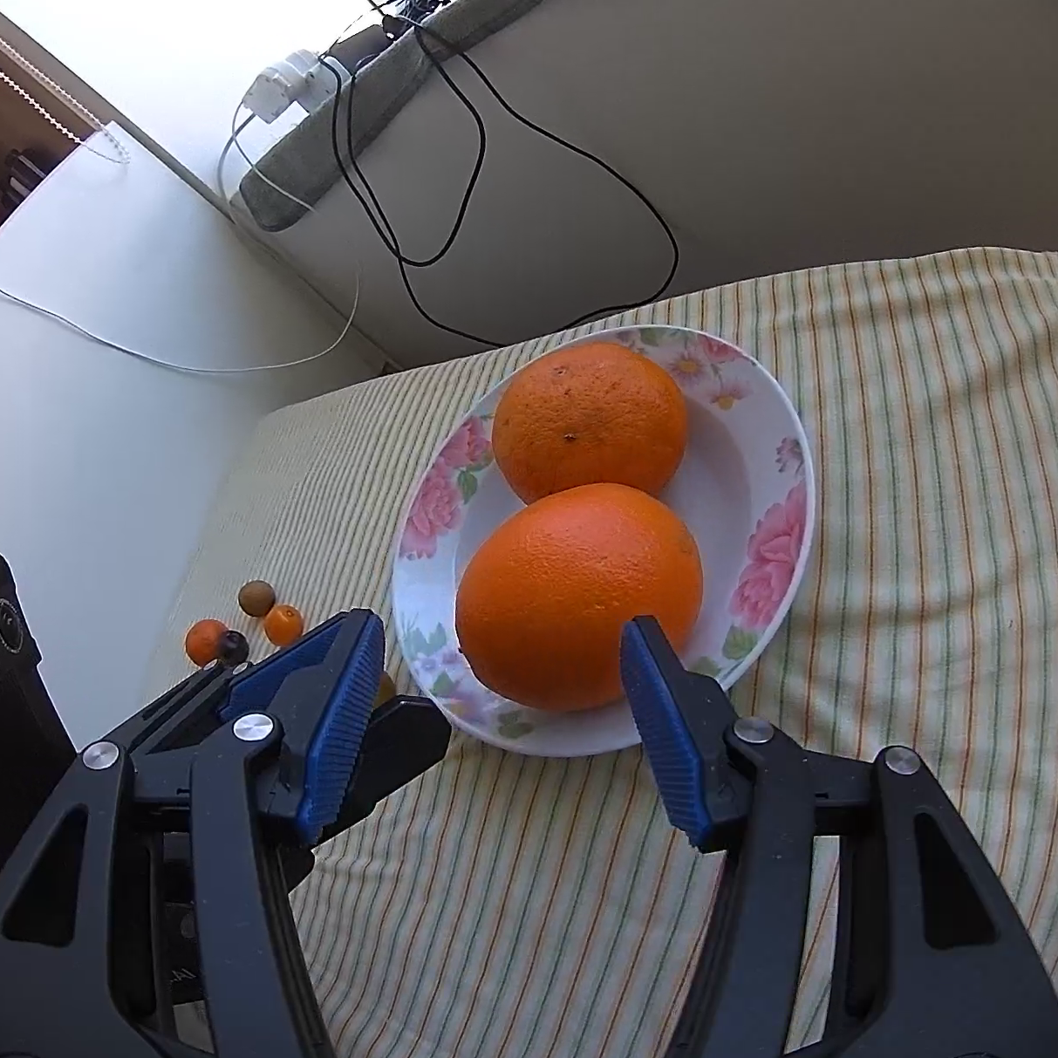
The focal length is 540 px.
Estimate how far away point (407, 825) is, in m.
0.196
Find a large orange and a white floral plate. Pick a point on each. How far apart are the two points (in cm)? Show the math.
Large orange: pixel (548, 592), depth ≈ 13.7 cm
White floral plate: pixel (742, 490), depth ≈ 17.1 cm
Gap across the image ≈ 7.6 cm
Depth gap = 17.1 − 13.7 = 3.4 cm
Straight-line distance = √(gap across the image² + depth gap²) = √(7.6² + 3.4²) = 8.3 cm
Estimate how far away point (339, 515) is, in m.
0.348
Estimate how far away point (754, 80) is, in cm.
26.2
